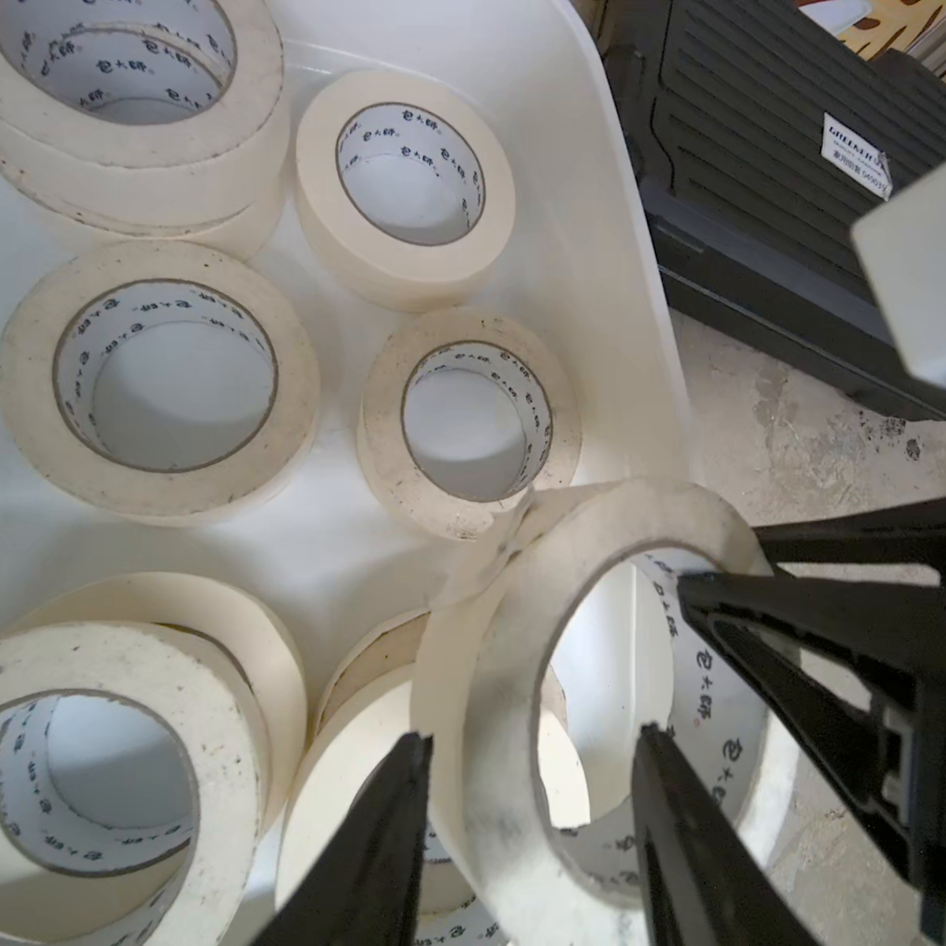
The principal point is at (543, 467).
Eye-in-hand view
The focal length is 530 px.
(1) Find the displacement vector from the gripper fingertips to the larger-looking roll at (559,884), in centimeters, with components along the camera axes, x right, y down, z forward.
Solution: (0.4, 3.4, 1.8)
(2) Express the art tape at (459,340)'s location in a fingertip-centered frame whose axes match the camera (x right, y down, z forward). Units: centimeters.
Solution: (-4.2, -11.1, 18.1)
